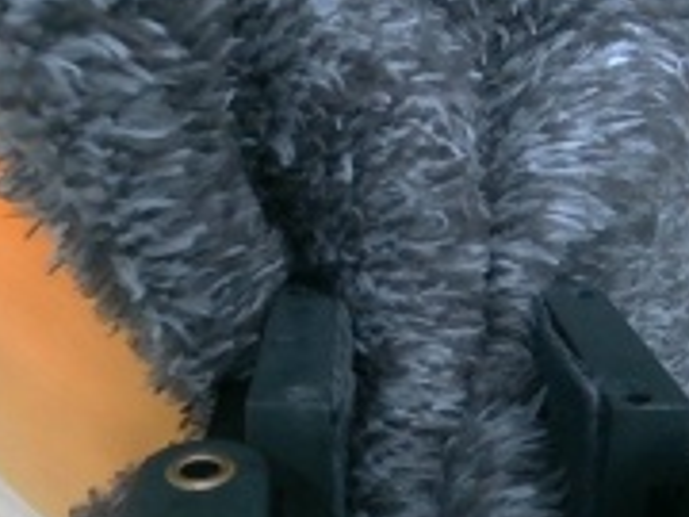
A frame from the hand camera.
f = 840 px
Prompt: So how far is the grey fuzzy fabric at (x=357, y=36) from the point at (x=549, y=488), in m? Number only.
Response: 0.05

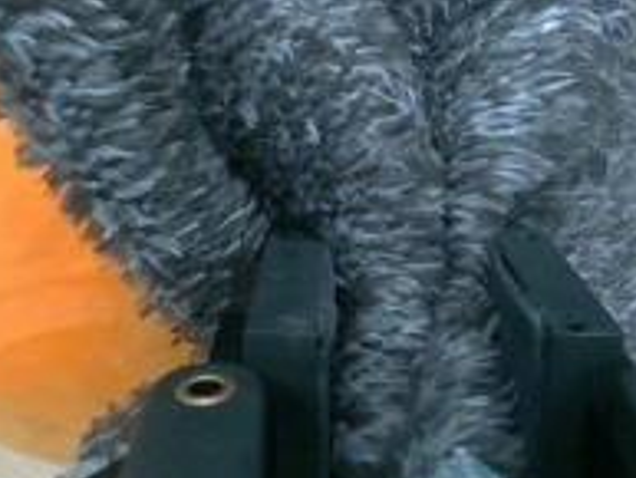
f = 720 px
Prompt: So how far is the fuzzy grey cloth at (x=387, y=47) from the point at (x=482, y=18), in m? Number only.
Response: 0.02

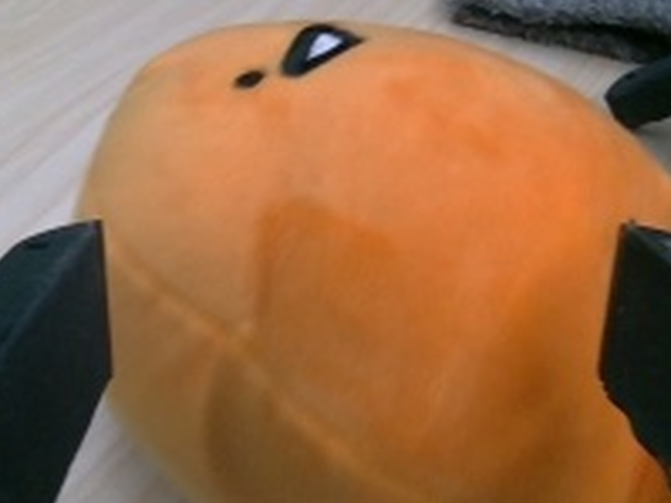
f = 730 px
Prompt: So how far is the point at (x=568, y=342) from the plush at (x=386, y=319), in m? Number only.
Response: 0.03

